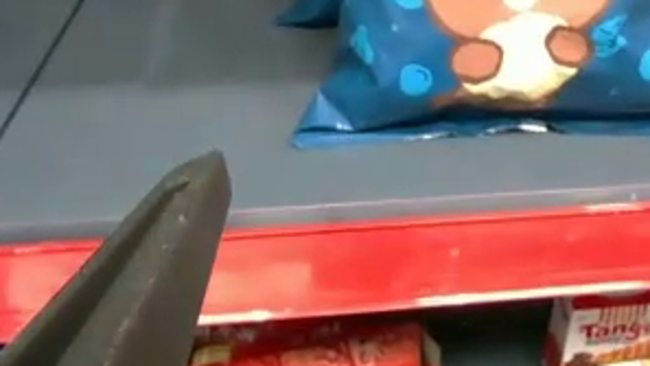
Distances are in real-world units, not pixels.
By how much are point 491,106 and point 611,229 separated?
7.8cm

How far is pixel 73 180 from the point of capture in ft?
1.106

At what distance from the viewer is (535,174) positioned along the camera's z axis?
31.2 centimetres

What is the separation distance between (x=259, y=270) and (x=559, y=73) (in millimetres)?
154

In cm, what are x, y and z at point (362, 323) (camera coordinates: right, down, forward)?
(3.4, 12.1, 61.7)

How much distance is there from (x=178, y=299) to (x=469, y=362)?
0.623 m

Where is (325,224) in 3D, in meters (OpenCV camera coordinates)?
(0.001, 0.017, 0.303)

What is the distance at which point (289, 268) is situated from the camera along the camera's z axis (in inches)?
11.99

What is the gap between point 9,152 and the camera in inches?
14.11

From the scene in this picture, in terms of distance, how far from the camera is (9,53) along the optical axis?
43.3 centimetres

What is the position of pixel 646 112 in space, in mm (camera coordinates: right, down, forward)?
(157, -35, 330)

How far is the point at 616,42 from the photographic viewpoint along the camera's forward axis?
29.7 cm

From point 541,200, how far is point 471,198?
3.1 cm

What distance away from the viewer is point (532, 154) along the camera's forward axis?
0.324 meters

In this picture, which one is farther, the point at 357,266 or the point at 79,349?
the point at 357,266

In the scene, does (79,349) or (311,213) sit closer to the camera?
(79,349)

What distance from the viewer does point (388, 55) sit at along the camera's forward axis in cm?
30.9

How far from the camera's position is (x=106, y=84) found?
1.311 ft

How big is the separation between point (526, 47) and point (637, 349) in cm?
43.4

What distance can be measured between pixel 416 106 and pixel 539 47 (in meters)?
0.060

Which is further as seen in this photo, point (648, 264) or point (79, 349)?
point (648, 264)
